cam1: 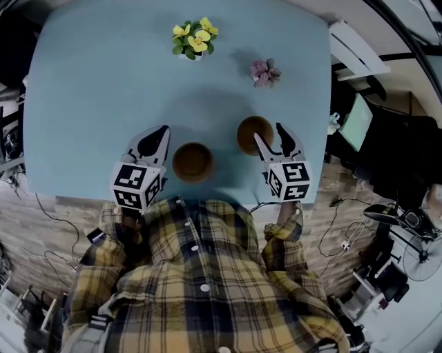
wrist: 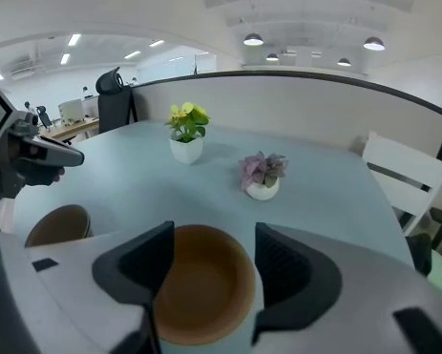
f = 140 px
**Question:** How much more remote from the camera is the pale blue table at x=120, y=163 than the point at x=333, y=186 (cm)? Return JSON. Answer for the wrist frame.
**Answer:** {"value_cm": 8.8}

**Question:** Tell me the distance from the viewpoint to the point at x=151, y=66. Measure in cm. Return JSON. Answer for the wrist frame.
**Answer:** {"value_cm": 423.7}

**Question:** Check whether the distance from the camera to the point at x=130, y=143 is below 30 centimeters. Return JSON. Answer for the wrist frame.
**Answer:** {"value": false}

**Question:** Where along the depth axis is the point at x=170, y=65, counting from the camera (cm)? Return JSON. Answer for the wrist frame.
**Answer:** {"value_cm": 412.1}

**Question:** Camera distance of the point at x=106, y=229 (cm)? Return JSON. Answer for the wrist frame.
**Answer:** {"value_cm": 20.1}

